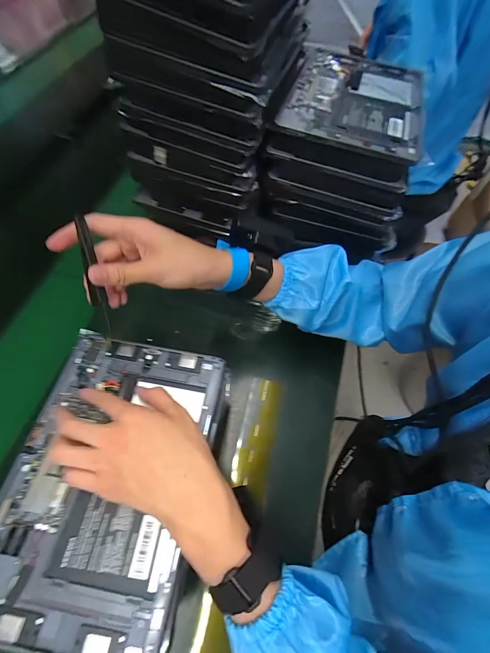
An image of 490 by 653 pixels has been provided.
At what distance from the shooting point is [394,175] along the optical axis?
0.35 m

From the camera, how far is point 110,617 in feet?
0.77

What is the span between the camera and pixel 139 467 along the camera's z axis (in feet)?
0.78

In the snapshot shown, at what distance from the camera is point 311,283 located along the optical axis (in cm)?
34.6

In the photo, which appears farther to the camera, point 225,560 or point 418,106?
point 418,106

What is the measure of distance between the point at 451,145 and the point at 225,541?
2.930 feet

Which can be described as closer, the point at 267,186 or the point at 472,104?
the point at 267,186

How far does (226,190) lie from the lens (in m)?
0.38

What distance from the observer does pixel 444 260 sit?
32.7cm

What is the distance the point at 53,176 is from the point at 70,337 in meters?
0.53

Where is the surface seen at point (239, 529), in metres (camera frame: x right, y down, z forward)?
(-0.004, 0.150, 0.225)

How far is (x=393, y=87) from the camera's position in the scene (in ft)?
1.39

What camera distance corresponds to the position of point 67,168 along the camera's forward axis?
77.0cm

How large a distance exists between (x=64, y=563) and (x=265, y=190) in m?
0.45

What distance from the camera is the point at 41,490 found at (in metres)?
0.28

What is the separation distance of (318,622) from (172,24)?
0.48 meters

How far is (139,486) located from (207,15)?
0.39 metres

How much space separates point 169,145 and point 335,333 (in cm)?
31.1

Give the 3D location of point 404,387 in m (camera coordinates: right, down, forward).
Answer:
(0.630, 0.241, 1.210)

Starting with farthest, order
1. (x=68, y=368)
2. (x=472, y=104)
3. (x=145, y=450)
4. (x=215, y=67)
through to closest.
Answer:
(x=472, y=104)
(x=68, y=368)
(x=215, y=67)
(x=145, y=450)

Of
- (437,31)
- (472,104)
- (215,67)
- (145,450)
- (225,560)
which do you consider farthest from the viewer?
(472,104)

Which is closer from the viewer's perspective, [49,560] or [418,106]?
[49,560]

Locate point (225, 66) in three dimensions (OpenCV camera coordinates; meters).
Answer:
(-0.018, -0.242, 0.285)
